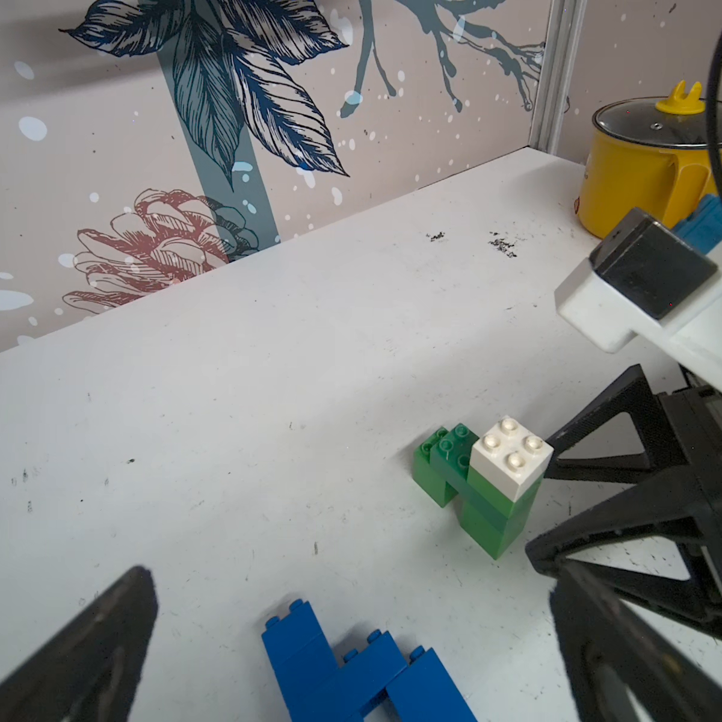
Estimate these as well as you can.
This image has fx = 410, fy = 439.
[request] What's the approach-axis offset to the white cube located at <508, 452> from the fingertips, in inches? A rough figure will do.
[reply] The white cube located at <508, 452> is 5 inches ahead.
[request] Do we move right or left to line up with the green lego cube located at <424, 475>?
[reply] Right, I think.
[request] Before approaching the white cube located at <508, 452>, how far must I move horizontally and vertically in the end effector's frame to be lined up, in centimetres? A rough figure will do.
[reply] The in-plane displacement from the gripper axis to the white cube located at <508, 452> amounts to 9 centimetres right and 6 centimetres down.
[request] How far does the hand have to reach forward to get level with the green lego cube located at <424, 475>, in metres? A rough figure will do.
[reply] The green lego cube located at <424, 475>: 0.17 metres.
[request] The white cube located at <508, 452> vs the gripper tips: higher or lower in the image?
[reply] In the image, the white cube located at <508, 452> appears higher than the gripper tips.
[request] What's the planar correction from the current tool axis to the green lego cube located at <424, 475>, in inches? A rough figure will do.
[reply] The sideways and vertical offset from the gripper's axis to the green lego cube located at <424, 475> is 2 inches right and 5 inches down.
